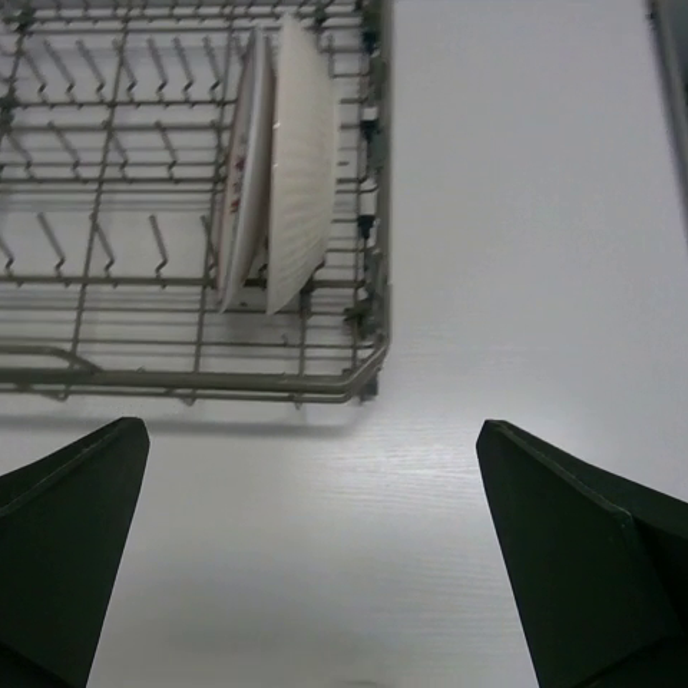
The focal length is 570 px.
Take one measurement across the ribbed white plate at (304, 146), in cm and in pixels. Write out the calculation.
Actual size ≈ 15.9 cm
Opposite edges: (298, 293), (310, 35)
Apparent size = √((310 - 298)² + (293 - 35)²) = 258 px
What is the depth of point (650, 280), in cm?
50.6
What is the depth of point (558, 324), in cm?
49.7
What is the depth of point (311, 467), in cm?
47.3
